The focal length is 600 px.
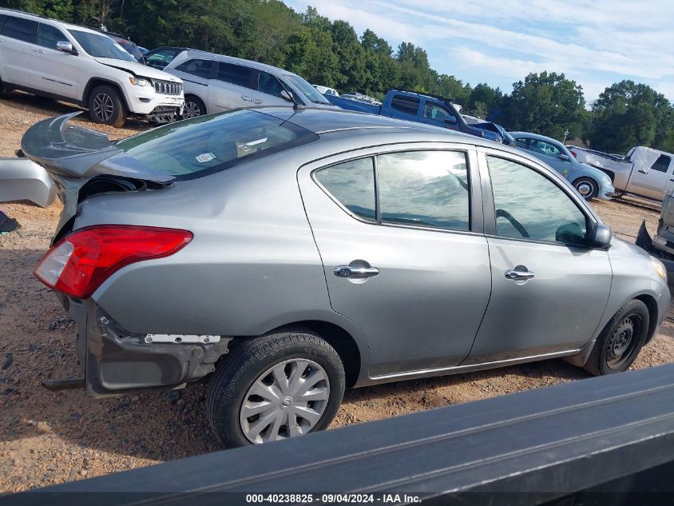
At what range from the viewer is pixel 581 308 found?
3860mm

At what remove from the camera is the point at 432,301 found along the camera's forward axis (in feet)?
10.3

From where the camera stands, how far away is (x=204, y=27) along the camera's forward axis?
46.6 m

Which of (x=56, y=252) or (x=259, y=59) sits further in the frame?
(x=259, y=59)

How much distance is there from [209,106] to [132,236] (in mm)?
11751

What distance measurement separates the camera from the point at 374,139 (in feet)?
10.3

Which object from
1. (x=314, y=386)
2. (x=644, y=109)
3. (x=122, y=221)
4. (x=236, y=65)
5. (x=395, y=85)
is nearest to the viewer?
(x=122, y=221)

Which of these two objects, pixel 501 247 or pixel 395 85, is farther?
pixel 395 85

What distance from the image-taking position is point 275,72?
518 inches

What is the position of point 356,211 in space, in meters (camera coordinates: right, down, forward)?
(0.10, -0.21, 2.97)

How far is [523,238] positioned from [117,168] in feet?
7.60

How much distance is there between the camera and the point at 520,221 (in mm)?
3624

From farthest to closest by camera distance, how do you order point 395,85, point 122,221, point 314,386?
point 395,85, point 314,386, point 122,221

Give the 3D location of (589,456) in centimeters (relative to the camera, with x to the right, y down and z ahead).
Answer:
(55, 44, 129)

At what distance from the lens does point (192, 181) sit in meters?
2.74

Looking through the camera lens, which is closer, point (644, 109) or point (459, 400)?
point (459, 400)

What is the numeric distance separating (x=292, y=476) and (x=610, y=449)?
2.33ft

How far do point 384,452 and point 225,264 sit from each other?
58.4 inches

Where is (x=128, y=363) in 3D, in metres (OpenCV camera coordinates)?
(-0.89, 0.47, 2.53)

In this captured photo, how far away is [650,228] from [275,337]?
49.2 ft

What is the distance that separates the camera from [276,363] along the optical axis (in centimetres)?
276

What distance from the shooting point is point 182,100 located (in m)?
12.5

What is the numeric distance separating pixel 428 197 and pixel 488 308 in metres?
0.71
